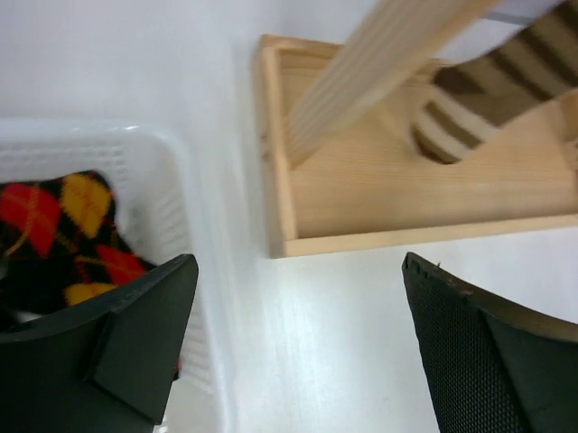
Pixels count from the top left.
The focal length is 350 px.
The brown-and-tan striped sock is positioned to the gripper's right.
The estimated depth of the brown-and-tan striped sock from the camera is 12.1 inches.
